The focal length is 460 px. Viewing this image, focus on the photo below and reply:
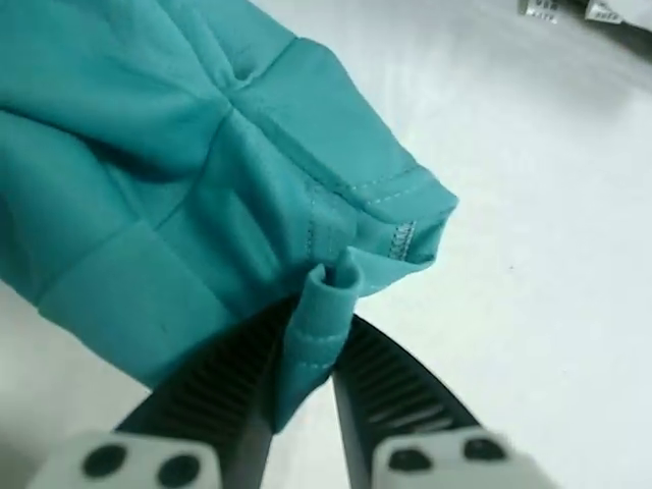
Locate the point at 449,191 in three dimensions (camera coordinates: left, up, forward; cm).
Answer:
(-3.9, 1.8, 15.8)

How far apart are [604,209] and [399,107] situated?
0.10 m

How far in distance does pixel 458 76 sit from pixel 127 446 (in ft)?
0.51

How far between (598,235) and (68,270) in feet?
0.64

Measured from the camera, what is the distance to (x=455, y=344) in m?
0.18

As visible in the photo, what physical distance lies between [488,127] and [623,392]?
13.7cm

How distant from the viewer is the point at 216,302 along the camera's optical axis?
0.13 metres

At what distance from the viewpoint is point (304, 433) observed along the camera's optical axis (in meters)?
0.17

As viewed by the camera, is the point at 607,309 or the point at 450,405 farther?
the point at 607,309

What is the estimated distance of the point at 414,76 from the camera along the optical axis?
0.17 meters

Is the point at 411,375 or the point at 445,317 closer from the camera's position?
the point at 411,375

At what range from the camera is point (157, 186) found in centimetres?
13.1

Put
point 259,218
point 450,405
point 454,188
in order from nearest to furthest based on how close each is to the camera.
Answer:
point 450,405 → point 259,218 → point 454,188

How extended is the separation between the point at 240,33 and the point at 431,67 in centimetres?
6.9

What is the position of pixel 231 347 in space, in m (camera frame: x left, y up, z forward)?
(0.024, -0.024, 0.107)

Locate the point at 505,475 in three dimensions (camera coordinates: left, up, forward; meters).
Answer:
(-0.026, -0.035, 0.071)

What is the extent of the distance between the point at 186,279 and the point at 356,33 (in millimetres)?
100

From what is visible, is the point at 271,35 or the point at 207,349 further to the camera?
the point at 271,35

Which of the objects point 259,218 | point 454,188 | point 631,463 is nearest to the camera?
point 259,218

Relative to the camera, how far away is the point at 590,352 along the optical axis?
0.658ft

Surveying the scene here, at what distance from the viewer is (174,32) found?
12.8 centimetres

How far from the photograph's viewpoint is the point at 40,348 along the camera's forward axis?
0.473 ft

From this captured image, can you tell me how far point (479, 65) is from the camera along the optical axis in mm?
171
